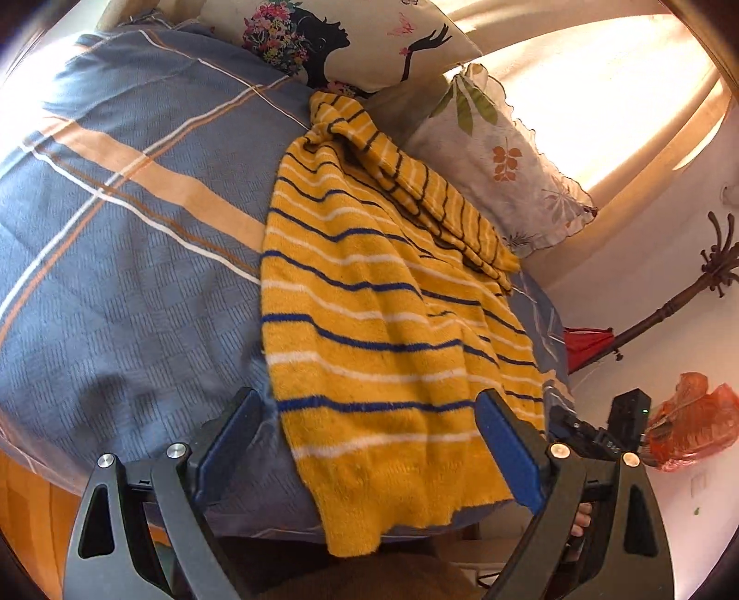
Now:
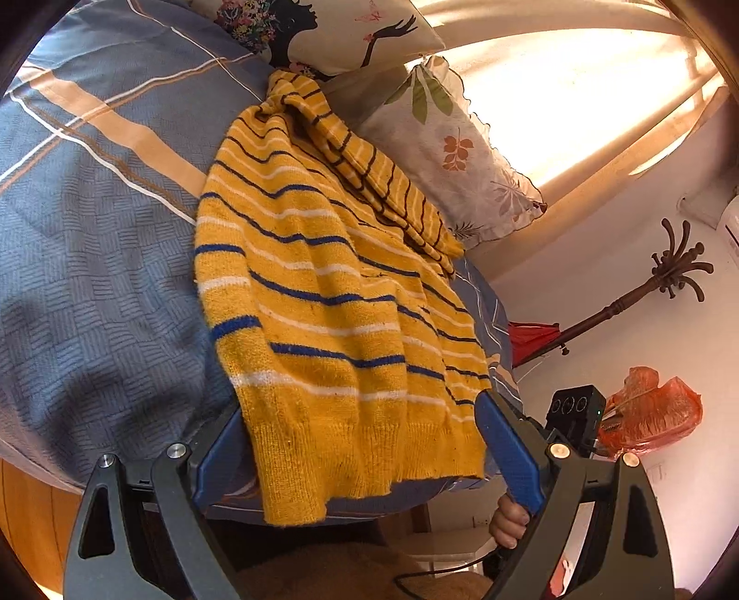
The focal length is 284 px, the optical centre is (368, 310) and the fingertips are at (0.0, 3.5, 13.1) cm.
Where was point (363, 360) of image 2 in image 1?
[432, 405]
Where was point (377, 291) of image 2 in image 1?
[444, 335]
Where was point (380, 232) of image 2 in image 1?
[441, 263]
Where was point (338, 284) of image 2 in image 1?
[407, 333]
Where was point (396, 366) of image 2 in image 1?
[462, 410]
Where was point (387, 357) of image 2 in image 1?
[454, 402]
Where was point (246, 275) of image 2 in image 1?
[313, 347]
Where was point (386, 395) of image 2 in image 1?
[453, 437]
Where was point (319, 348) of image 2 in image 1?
[391, 401]
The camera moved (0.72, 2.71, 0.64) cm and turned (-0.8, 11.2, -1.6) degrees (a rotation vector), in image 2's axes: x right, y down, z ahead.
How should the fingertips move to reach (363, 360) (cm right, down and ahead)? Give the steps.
Same point in image 1: (432, 405)
Lens distortion: too large to triangulate
Depth by eye ≈ 15.5 cm
Right of the camera = (x − centre x) × depth ÷ focal length = (363 − 368) × 15.5 ÷ 284 = -0.3 cm
Down from the camera = (y − centre y) × depth ÷ focal length = (360 − 310) × 15.5 ÷ 284 = 2.7 cm
Offset = (right, down, depth) − fingertips = (-0.3, 2.7, 15.5) − (0.0, 3.5, 13.1) = (-0.3, -0.8, 2.4) cm
Would closing now pinch that exact spot? no
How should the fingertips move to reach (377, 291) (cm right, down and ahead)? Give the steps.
Same point in image 1: (444, 335)
Lens distortion: small
Without the rotation = (444, 335) rotated by (0.8, -11.2, 1.6) degrees = (386, 332)
Disparity in y = 332 − 291 = 41 px
Pixels from centre = 332 − 310 = 22 px
Depth = (focal length × move down − pixels from centre × move ahead) ÷ disparity = (284 × 2.71 − 22 × 0.64) ÷ 41 = (769.64 − 14.08) ÷ 41 = 755.56 ÷ 41 = 18.4 cm
Right of the camera = (x − centre x) × depth ÷ focal length = (377 − 368) × 18.4 ÷ 284 = 0.6 cm
Down from the camera = (y − centre y) × depth ÷ focal length = (291 − 310) × 18.4 ÷ 284 = -1.2 cm
Offset = (right, down, depth) − fingertips = (0.6, -1.2, 18.4) − (0.0, 3.5, 13.1) = (0.6, -4.7, 5.3) cm
Would closing now pinch that exact spot? no
